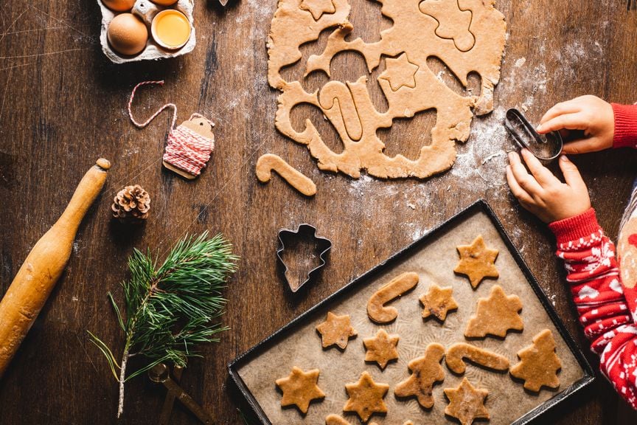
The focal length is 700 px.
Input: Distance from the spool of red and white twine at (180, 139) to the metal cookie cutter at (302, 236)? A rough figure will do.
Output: roughly 168 mm
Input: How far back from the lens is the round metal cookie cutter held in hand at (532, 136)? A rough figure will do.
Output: It's roughly 765 mm from the lens.
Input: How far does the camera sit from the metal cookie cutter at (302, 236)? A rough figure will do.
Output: That's 766 mm.
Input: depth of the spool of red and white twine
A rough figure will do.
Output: The depth is 753 mm.
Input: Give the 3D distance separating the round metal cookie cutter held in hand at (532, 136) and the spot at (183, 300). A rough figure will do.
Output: ~414 mm
